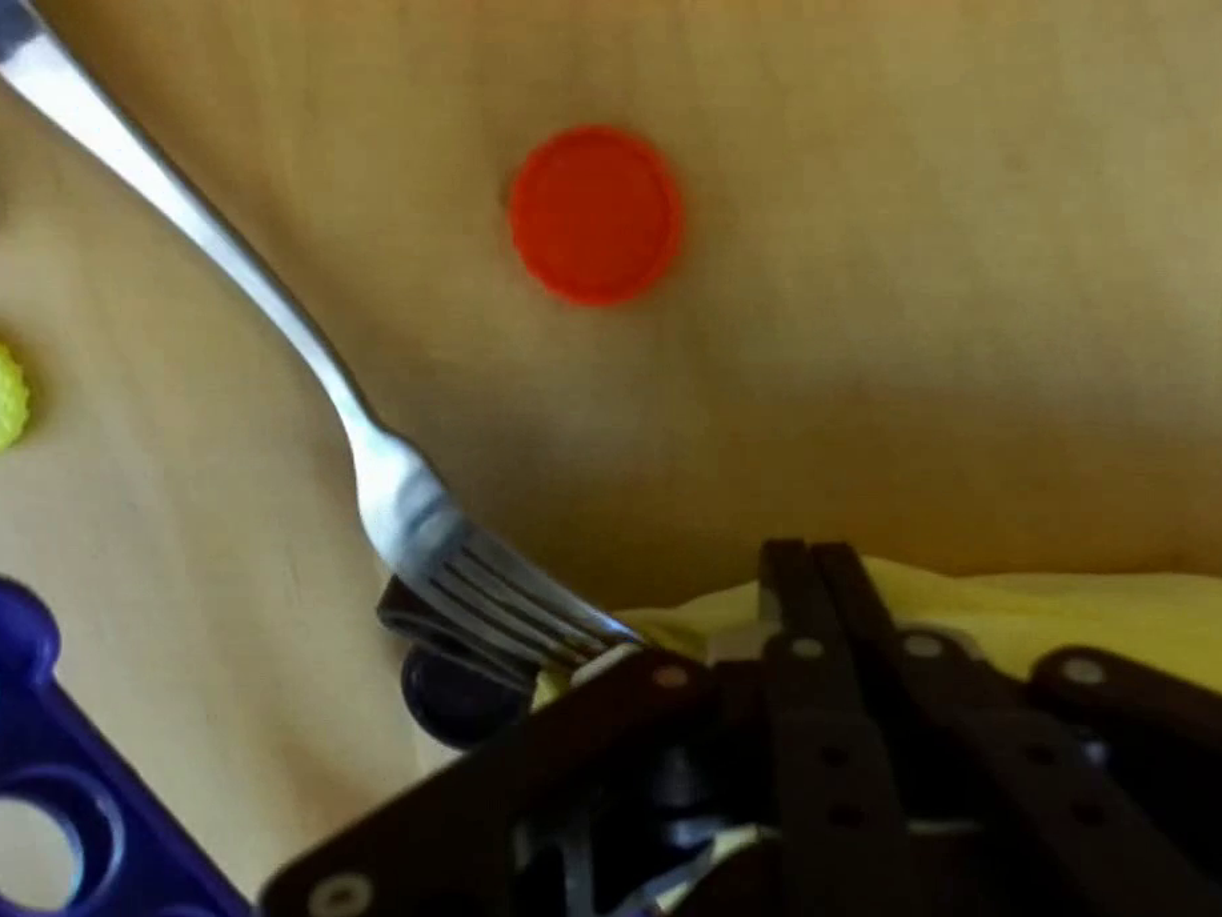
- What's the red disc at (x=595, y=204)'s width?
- I'd estimate 31 mm.
